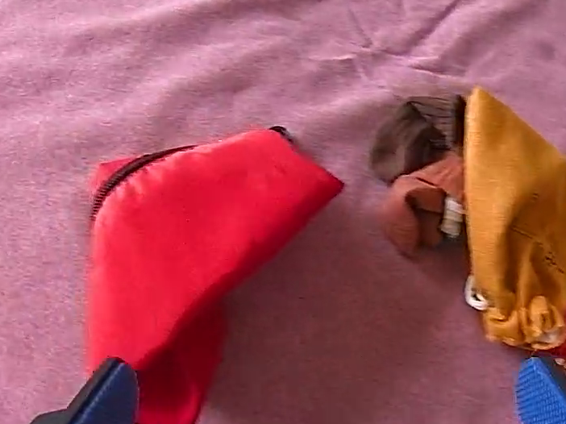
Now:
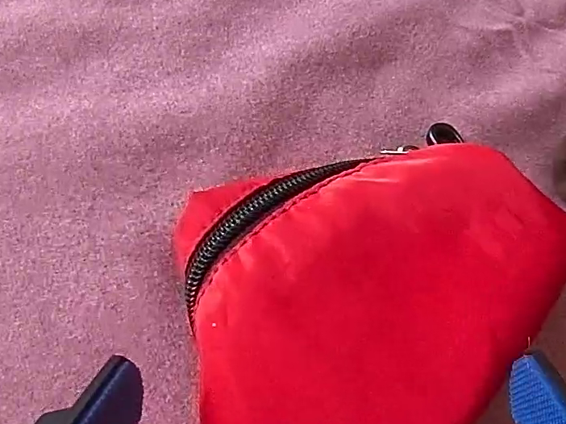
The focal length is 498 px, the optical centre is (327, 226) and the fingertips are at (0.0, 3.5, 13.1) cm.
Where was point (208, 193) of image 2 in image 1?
[109, 163]
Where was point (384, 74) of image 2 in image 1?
[242, 95]
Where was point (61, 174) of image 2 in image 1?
[31, 160]
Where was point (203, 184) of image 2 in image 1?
[109, 160]
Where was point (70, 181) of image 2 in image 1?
[36, 164]
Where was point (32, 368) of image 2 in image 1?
[4, 274]
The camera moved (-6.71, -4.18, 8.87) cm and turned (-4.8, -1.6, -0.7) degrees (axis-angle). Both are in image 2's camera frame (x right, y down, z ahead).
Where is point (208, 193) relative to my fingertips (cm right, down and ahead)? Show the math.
In image 1: (109, 163)
Lens distortion: too large to triangulate
Depth by eye: about 13.7 cm
Right of the camera = (x - centre x) * depth / focal length = (208 - 327) * 13.7 / 498 = -3.3 cm
Down from the camera = (y - centre y) * depth / focal length = (193 - 226) * 13.7 / 498 = -0.9 cm
Offset = (right, down, depth) - fingertips = (-3.3, -0.9, 13.7) - (0.0, 3.5, 13.1) = (-3.3, -4.4, 0.6) cm
Is that point where the fingertips would close? no
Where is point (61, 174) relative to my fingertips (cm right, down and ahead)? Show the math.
In image 1: (31, 160)
Lens distortion: too large to triangulate
Depth by eye: about 15.6 cm
Right of the camera: about -9.3 cm
Down from the camera: about -1.8 cm
Offset = (right, down, depth) - fingertips = (-9.3, -1.8, 15.6) - (0.0, 3.5, 13.1) = (-9.3, -5.3, 2.5) cm
Is that point where the fingertips would close? no
